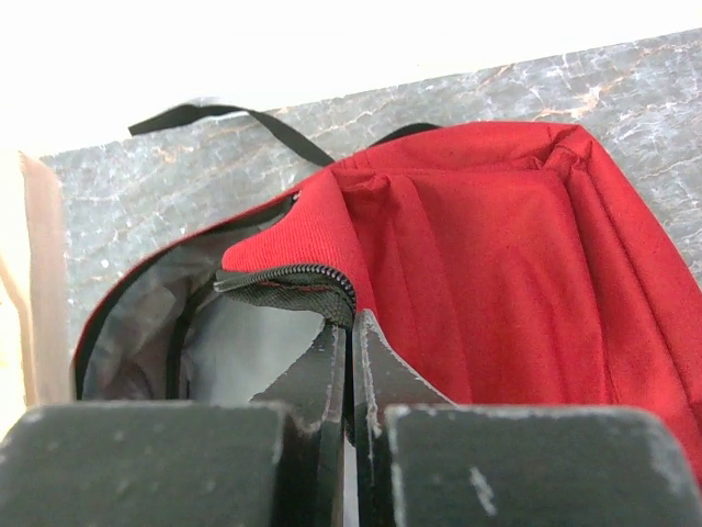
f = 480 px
Comparing how far the point at [109, 256] and the point at [531, 249] are from the camera, the farther is the point at [109, 256].
Looking through the camera, the point at [631, 372] is about 303 millimetres away.
The distance between the lens and the point at [477, 283] is 341 millimetres.
The point at [461, 25] lies at roughly 434 millimetres from the camera.
